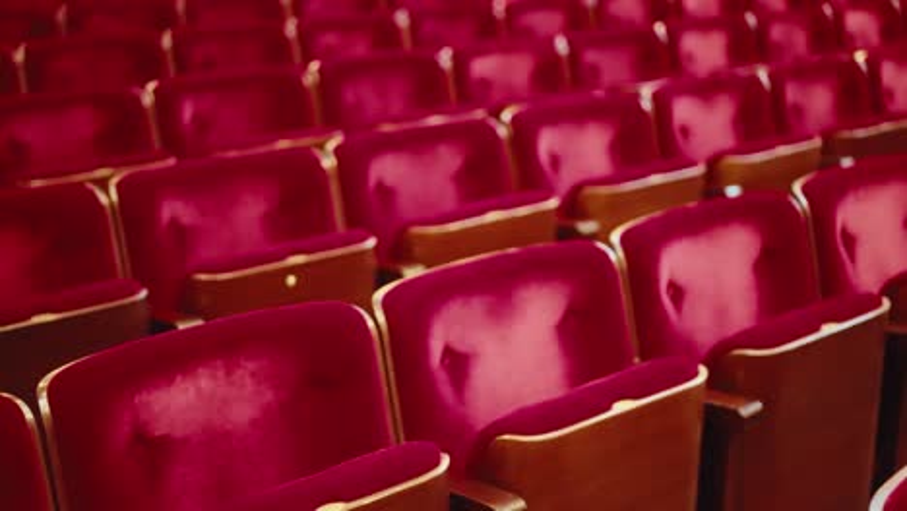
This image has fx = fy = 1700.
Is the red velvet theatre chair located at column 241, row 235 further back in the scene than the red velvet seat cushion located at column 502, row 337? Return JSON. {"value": true}
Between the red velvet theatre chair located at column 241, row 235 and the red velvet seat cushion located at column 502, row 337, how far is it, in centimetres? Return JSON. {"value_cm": 91.3}
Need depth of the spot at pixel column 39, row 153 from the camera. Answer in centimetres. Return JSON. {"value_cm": 425.0}
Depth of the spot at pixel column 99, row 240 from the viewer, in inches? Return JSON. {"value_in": 139.1}
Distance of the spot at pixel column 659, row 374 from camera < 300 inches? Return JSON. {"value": true}
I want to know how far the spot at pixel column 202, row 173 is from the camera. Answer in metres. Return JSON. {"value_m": 3.665}
